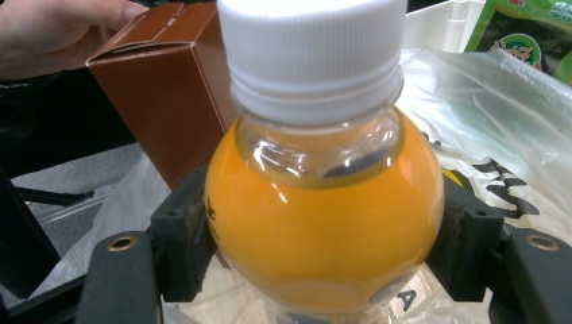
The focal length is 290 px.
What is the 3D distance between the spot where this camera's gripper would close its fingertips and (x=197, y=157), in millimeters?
72

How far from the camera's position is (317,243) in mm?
62

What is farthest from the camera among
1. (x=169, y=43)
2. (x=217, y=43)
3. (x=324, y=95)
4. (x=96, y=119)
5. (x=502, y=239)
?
(x=96, y=119)

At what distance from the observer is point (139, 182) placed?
0.626ft

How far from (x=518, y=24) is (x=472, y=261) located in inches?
10.91

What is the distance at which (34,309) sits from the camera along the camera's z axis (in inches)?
2.51

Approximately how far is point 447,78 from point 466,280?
16.9 centimetres

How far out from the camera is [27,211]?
363mm

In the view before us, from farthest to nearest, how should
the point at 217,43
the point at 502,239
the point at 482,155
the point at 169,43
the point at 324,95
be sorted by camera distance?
1. the point at 482,155
2. the point at 217,43
3. the point at 169,43
4. the point at 502,239
5. the point at 324,95

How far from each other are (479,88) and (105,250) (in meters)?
0.202

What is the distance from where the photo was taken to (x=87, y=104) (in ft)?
3.777

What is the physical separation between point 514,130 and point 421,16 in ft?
0.999

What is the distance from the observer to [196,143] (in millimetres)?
150

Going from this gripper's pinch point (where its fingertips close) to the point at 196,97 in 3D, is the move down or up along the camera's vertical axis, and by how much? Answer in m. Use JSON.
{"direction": "up", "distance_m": 0.035}

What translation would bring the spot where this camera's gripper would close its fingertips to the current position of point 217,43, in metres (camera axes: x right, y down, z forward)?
(-0.041, -0.063, 0.029)

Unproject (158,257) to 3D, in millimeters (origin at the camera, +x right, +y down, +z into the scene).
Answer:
(-30, 22, 69)

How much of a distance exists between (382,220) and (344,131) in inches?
0.81

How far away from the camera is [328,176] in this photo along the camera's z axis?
0.061 metres

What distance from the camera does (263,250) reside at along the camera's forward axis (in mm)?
65

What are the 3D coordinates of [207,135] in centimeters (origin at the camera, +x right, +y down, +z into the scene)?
(-3.9, -1.3, 14.6)

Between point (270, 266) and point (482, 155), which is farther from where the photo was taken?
point (482, 155)

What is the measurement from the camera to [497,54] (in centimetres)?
16.1

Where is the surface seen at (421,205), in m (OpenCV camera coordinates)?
(0.031, 0.010, 0.066)

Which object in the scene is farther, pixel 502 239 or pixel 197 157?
pixel 197 157

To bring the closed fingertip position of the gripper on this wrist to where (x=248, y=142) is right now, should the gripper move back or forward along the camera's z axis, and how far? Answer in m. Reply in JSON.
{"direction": "back", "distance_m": 0.046}

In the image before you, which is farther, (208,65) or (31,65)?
(31,65)
